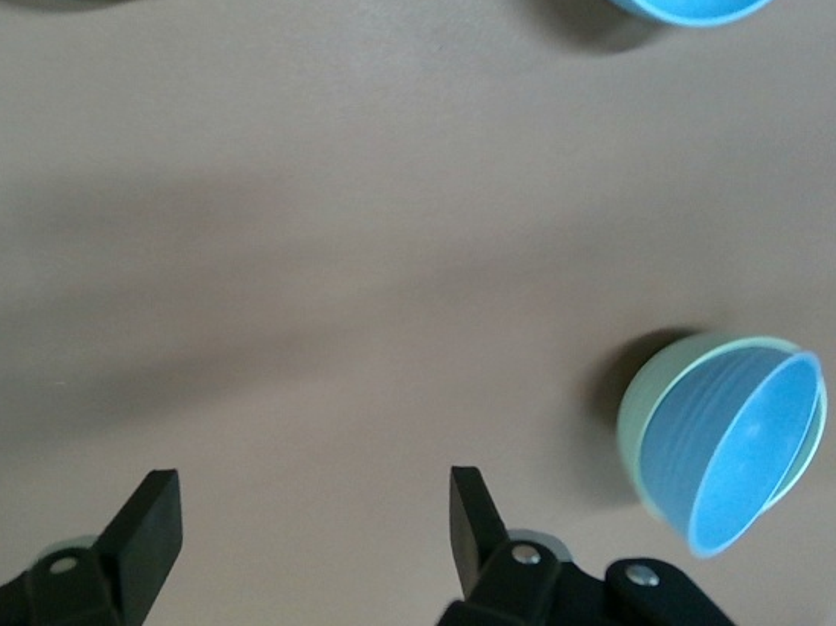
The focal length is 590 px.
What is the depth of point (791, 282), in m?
0.41
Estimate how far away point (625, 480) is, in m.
0.43
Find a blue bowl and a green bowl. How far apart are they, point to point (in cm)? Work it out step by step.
Blue bowl: pixel (746, 447), depth ≈ 37.7 cm
Green bowl: pixel (640, 424), depth ≈ 34.8 cm
Offset across the image ≈ 8.7 cm
Depth offset = 37.7 − 34.8 = 2.9 cm
Straight-line distance = √(offset across the image² + depth offset²) = √(8.7² + 2.9²) = 9.2 cm
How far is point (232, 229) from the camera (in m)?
0.33
